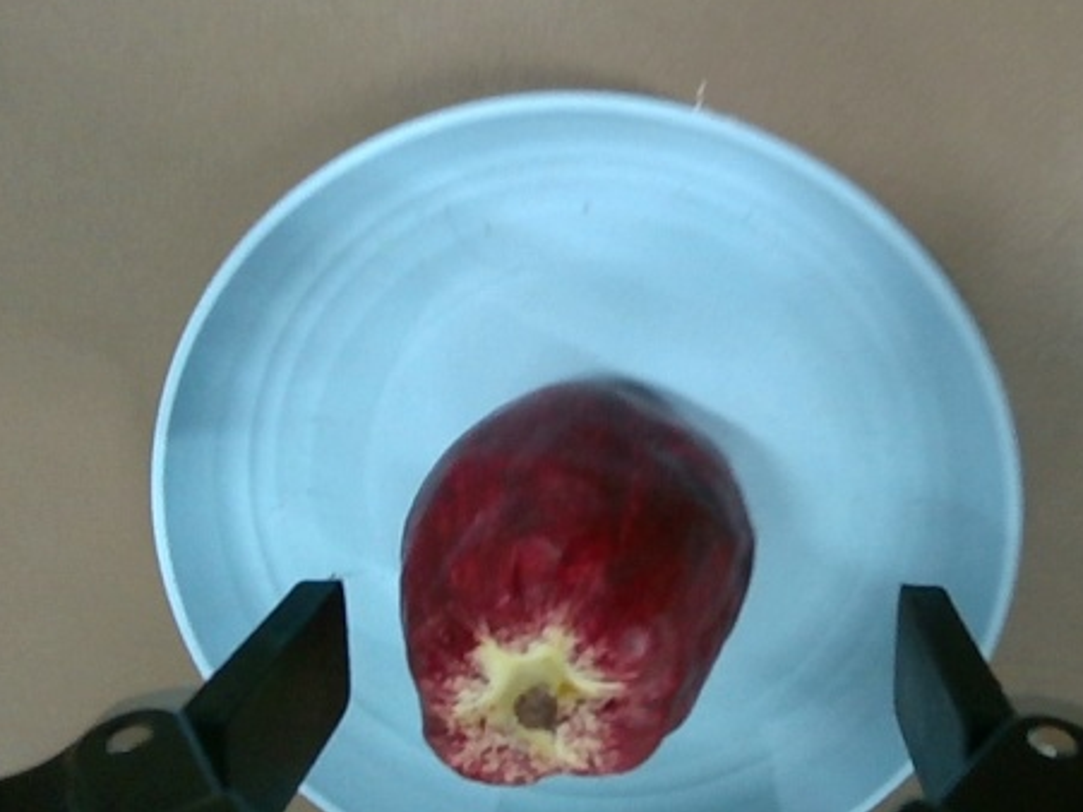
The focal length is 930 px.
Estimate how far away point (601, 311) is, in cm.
22.4
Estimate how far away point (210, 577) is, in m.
0.225
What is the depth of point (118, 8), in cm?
21.6
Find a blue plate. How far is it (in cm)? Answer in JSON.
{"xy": [510, 246], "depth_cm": 22.0}
